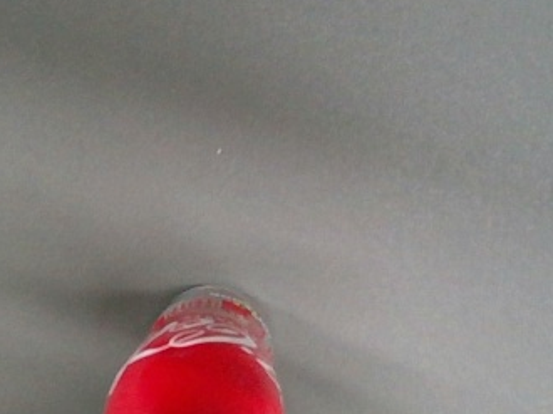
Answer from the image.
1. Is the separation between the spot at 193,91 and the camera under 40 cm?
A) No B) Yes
B
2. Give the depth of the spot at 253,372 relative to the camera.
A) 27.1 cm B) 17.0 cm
B
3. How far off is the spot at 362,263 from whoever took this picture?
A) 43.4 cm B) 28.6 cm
B
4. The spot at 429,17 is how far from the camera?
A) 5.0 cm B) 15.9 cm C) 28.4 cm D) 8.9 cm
C
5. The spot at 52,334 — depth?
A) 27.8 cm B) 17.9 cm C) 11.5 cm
A
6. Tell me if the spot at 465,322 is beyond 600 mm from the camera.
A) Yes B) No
B
